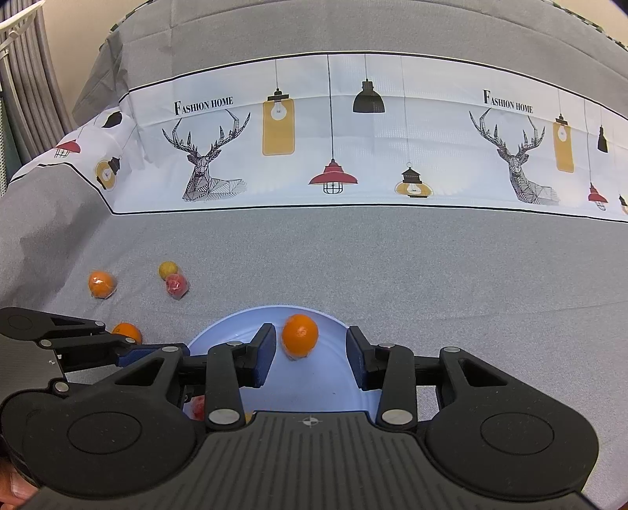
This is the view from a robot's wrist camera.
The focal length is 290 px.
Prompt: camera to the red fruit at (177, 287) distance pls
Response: Somewhere near 33.4 centimetres.

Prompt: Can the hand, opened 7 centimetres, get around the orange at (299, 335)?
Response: yes

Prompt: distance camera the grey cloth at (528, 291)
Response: It's 30.0 centimetres away.

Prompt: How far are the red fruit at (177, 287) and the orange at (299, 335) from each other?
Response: roughly 17.2 centimetres

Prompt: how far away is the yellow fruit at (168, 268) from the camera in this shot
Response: Somewhere near 36.1 centimetres.

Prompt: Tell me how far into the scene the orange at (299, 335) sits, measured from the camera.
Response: About 26.5 centimetres.

